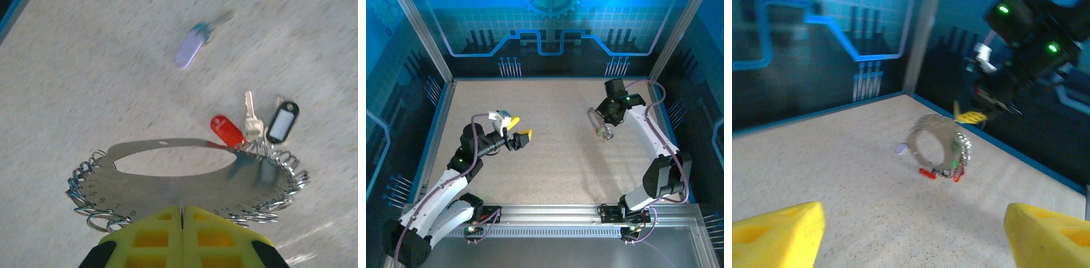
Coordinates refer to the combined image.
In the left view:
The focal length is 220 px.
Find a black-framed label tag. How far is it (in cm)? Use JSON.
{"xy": [281, 123], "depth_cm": 23.5}
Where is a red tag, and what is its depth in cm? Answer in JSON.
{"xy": [226, 131], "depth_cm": 25.3}
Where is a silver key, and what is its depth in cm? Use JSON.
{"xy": [250, 118], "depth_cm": 24.6}
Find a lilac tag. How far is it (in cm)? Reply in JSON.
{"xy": [188, 49], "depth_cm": 26.3}
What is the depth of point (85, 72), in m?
0.319
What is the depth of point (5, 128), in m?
0.393
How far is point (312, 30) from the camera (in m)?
0.218
